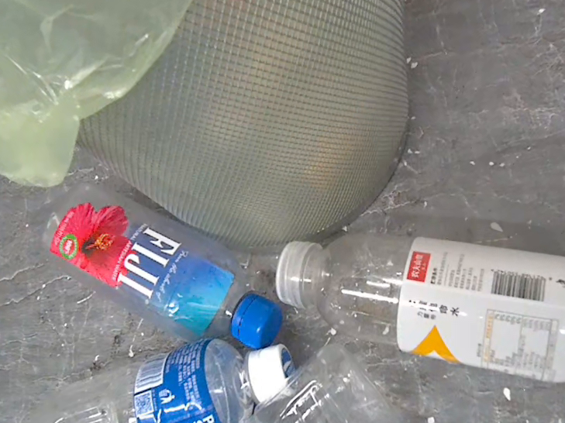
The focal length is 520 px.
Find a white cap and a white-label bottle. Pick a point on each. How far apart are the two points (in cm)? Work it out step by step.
White cap: pixel (293, 257), depth ≈ 34.0 cm
White-label bottle: pixel (463, 303), depth ≈ 28.5 cm
Gap across the image ≈ 10.2 cm
Depth gap = 34.0 − 28.5 = 5.5 cm
Straight-line distance = √(gap across the image² + depth gap²) = √(10.2² + 5.5²) = 11.6 cm
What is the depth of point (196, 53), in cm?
19.2
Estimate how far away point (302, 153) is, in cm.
28.5
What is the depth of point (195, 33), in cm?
18.5
